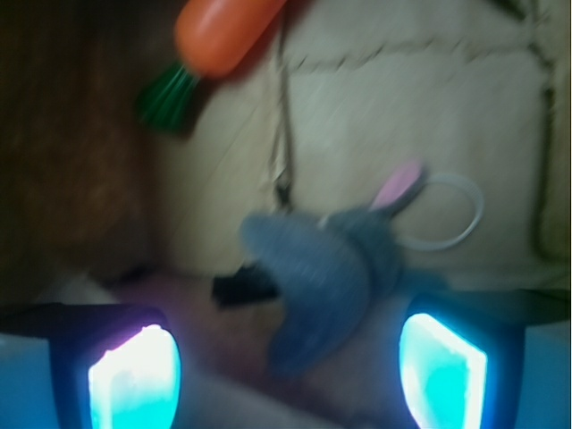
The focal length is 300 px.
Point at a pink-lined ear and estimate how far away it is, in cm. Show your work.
Location: (406, 178)
Endpoints: (370, 204), (423, 167)
Apparent span = sqrt((423 - 370)^2 + (204 - 167)^2) = 65 px
Real span: about 2.8 cm
Distance from the camera = focal length * real span / apparent span = 300 * 2.8 / 65 = 12.9 cm
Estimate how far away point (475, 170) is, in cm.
12.4
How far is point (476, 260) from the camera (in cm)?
12.9
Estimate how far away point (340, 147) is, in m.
0.14
